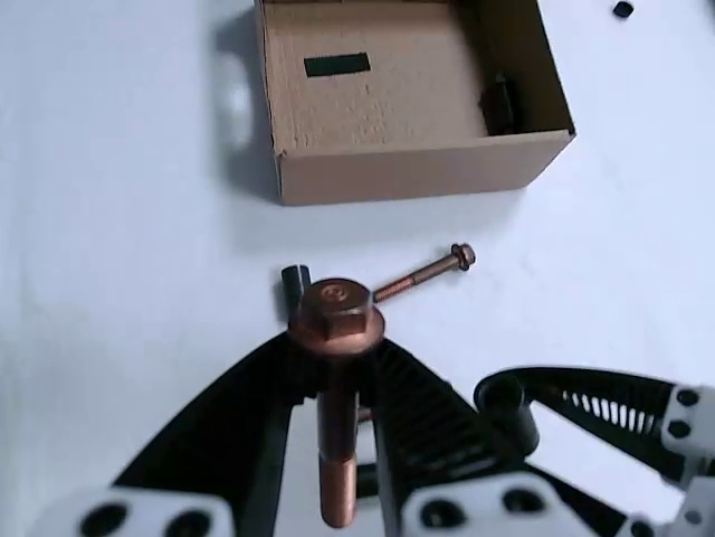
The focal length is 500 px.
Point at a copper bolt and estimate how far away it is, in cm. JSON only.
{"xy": [463, 257], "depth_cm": 34.0}
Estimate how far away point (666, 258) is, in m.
0.374
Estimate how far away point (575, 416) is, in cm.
18.0
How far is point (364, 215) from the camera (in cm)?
35.9
